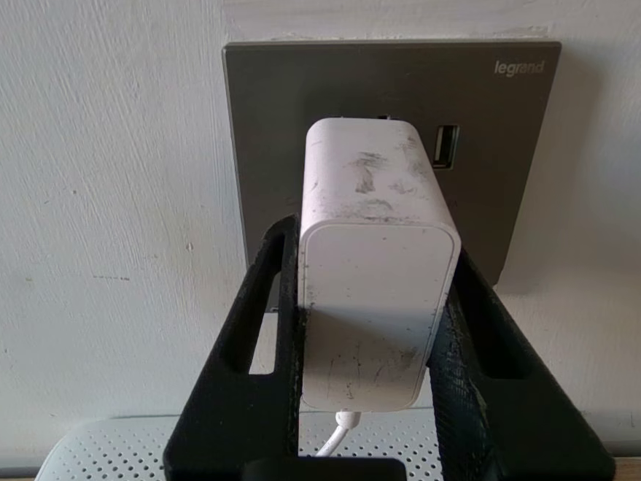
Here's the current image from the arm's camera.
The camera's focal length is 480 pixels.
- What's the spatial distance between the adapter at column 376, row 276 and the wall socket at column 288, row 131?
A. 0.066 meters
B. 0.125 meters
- A
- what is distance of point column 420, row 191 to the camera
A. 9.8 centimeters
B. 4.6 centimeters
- A
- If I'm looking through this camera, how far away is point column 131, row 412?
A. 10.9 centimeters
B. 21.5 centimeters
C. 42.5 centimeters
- B
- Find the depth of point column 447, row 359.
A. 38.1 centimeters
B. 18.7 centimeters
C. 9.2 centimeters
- C
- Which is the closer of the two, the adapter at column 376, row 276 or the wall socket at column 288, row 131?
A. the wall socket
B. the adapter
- B
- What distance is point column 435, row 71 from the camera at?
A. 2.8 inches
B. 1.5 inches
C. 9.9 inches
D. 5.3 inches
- D
